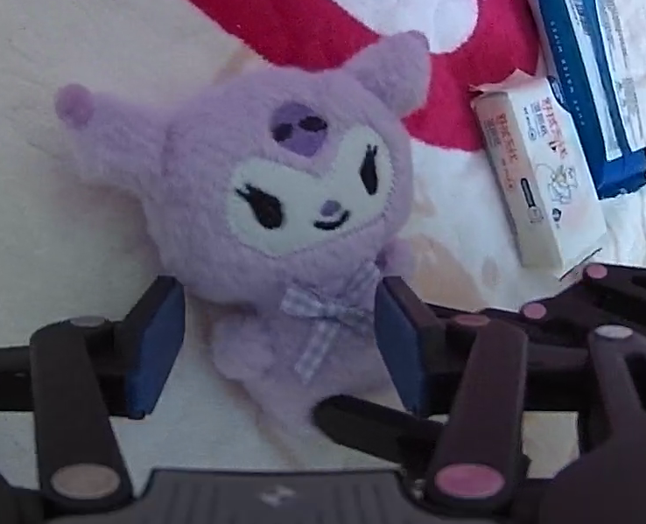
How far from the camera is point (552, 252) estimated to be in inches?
10.26

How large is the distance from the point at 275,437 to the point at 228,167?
0.084 meters

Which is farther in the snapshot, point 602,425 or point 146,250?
point 146,250

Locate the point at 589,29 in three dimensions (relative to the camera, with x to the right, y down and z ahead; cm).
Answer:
(13.5, -11.0, 29.2)

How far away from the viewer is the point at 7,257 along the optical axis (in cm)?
14.9

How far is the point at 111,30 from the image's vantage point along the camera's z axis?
0.170 m

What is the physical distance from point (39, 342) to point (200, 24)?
12.6cm

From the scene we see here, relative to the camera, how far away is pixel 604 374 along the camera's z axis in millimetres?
88

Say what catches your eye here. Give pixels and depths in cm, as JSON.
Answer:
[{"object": "small white tissue pack", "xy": [535, 185], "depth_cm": 25.6}, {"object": "purple plush doll", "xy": [292, 213], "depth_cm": 15.6}, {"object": "blue wipes pack", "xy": [588, 81], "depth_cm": 27.9}]

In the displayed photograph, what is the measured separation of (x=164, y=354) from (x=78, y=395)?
0.042 m

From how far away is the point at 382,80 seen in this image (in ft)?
0.574

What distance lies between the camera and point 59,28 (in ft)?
0.528

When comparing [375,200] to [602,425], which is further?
[375,200]

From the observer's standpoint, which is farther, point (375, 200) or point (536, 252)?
point (536, 252)

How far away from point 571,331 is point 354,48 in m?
0.121

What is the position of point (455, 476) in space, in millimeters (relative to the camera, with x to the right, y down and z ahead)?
(15, 24, 68)

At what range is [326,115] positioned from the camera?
0.534ft

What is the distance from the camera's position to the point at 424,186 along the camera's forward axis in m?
0.238
